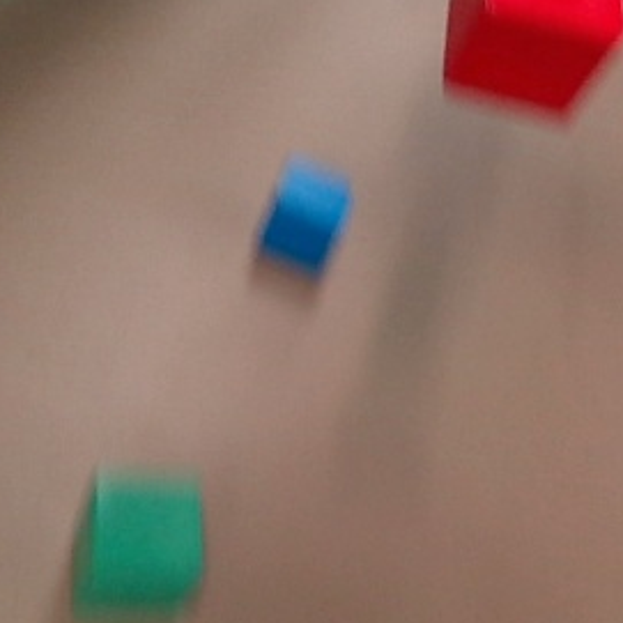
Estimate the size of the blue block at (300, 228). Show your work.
Actual span: about 6.8 cm
Edges: (287, 261), (326, 170)
Span in the image = sqrt((326 - 287)^2 + (261 - 170)^2) = 99 px
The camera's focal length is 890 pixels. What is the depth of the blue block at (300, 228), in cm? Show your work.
Depth = focal length * actual span / span in the image = 890 * 6.8 / 99 = 61.1 cm
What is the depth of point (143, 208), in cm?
60.6
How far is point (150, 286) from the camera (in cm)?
56.6
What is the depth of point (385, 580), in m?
0.51
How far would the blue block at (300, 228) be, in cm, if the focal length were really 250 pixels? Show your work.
Depth = focal length * actual span / span in the image = 250 * 6.8 / 99 = 17.2 cm
